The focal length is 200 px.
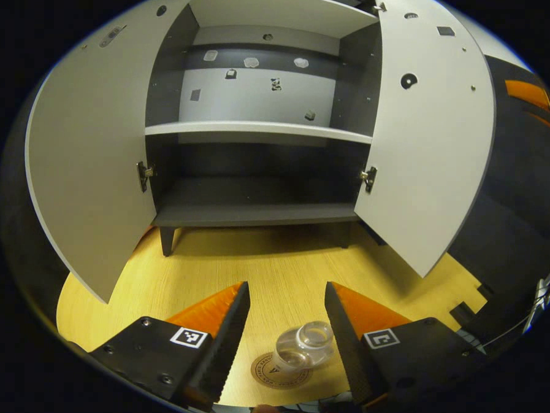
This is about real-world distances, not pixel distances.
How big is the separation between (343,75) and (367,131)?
26.6cm

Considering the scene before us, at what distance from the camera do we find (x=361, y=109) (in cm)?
38.3

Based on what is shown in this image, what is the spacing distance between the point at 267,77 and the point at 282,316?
2.204 feet

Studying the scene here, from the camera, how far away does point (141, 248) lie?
406 millimetres

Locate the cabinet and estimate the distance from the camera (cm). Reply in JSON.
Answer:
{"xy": [259, 210], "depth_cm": 38.8}

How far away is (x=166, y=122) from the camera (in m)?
0.394

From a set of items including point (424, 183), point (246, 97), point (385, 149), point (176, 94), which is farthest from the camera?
point (246, 97)

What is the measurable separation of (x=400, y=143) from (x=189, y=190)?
18.20 inches

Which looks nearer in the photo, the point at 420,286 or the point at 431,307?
the point at 431,307

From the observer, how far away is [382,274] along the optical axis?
1.215ft

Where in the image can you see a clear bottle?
[306,347]

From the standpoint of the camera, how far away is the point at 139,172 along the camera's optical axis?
0.849 ft

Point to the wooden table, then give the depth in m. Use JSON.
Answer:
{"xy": [277, 262], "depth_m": 0.410}

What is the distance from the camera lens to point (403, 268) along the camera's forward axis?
1.237 feet

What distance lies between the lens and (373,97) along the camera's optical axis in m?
0.333

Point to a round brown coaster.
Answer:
(272, 372)

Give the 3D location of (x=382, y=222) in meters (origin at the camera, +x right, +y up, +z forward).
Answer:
(0.193, -0.033, 0.313)

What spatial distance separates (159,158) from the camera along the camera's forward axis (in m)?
0.356

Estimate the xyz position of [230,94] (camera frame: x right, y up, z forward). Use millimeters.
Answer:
(-137, 371, 481)

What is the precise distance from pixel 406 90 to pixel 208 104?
0.514 meters

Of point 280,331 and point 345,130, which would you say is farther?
point 345,130
